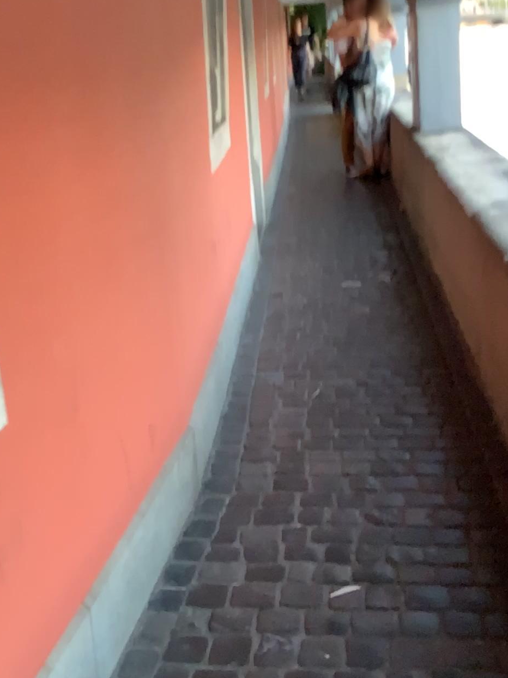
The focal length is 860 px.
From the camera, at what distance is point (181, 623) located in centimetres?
210

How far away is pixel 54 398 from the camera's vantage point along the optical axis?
5.58ft

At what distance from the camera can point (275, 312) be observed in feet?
14.2

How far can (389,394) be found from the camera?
3.29m

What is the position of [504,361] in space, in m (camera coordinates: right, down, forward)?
(0.81, 0.07, 2.77)

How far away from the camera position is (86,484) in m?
1.87

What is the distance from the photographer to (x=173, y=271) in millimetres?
2524

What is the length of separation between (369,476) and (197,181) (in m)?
1.19

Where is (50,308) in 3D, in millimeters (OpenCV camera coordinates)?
(-398, -60, 1674)

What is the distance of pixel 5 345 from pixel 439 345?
8.50 ft

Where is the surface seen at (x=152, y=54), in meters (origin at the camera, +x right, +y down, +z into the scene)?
(-0.27, -0.76, 2.26)

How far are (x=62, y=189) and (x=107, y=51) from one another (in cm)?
41

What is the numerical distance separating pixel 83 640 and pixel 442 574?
920 millimetres

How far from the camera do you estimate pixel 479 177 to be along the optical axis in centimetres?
416

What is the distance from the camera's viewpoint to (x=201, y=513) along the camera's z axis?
2559 millimetres

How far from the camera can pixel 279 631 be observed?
2.04m

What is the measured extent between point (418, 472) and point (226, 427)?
727 millimetres
